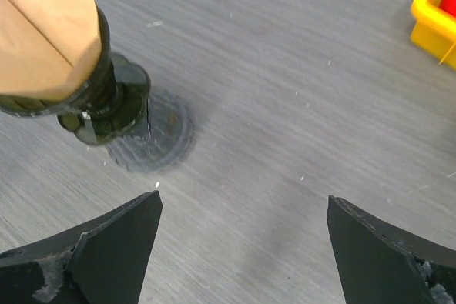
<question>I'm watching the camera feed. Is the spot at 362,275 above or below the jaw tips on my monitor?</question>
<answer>below</answer>
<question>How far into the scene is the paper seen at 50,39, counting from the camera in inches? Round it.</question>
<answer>approx. 7 in</answer>
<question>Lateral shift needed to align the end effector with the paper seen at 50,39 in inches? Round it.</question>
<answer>left 5 in</answer>
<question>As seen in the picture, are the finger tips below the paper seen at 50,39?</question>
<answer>yes</answer>
